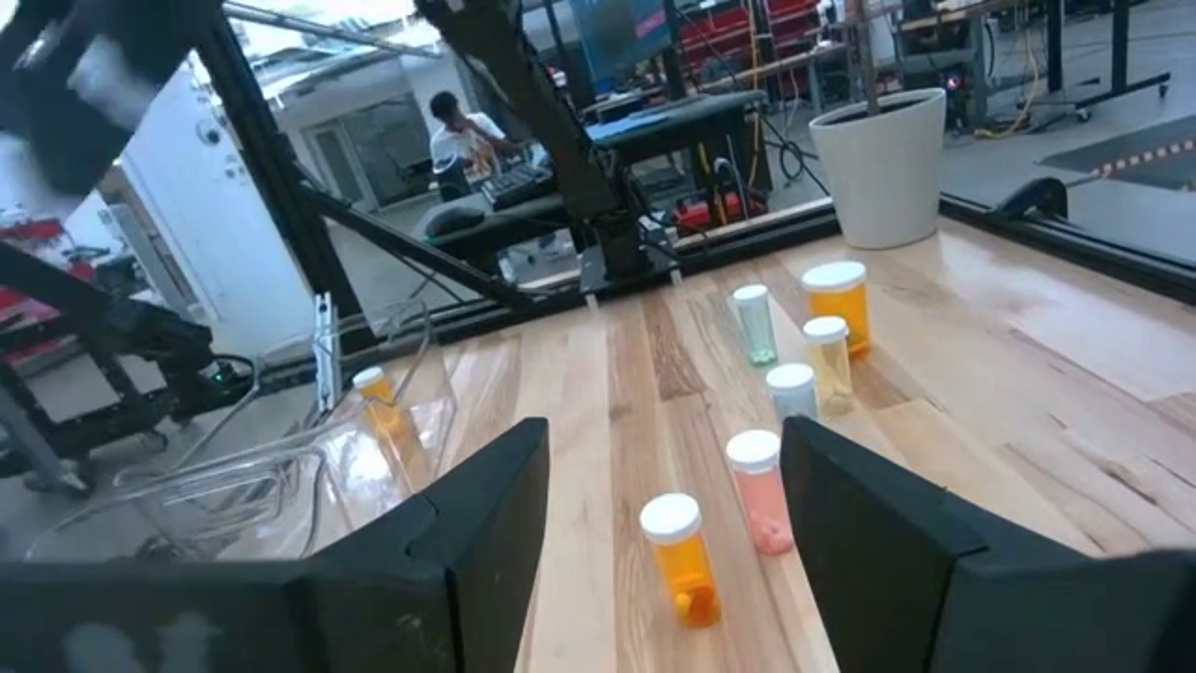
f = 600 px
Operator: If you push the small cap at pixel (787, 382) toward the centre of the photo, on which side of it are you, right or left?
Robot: right
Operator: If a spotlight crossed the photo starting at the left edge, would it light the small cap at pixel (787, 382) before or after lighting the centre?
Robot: after
